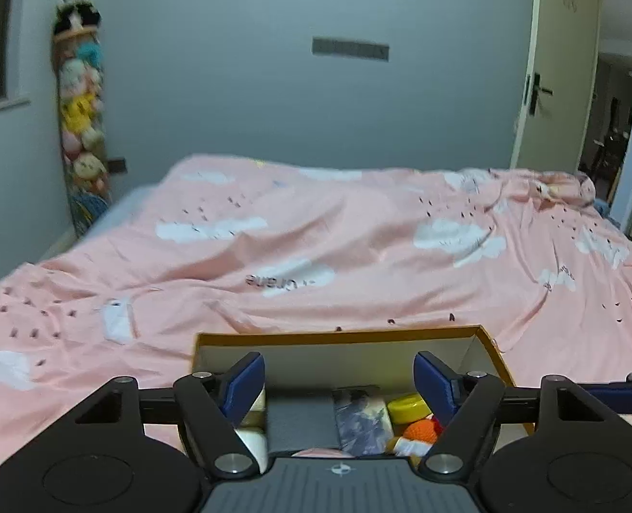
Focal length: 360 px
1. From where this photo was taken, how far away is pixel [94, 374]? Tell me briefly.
Roughly 33.9cm.
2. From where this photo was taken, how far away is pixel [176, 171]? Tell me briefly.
Roughly 104.0cm.
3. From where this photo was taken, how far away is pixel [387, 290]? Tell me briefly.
Roughly 55.2cm.
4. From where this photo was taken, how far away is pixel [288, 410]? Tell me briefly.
Roughly 35.0cm.
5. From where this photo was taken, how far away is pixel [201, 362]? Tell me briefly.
Roughly 32.6cm.
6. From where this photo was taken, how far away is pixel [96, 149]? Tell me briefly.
Roughly 165.2cm.
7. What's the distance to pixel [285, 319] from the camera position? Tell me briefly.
The depth is 50.0cm.
